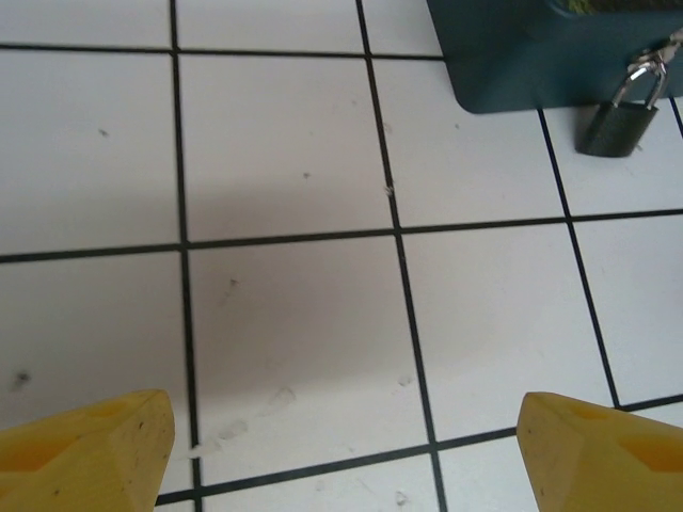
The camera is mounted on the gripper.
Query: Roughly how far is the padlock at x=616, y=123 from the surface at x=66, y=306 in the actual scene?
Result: It comes to 279 mm.
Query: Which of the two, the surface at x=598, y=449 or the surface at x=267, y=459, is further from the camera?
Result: My answer is the surface at x=267, y=459.
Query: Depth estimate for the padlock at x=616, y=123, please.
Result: Its depth is about 223 mm.
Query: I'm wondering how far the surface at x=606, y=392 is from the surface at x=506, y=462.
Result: Estimated: 66 mm.
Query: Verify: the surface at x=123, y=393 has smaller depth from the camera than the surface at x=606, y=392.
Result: yes
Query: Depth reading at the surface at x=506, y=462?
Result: 190 mm, roughly.
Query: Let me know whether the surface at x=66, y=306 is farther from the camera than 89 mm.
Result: yes
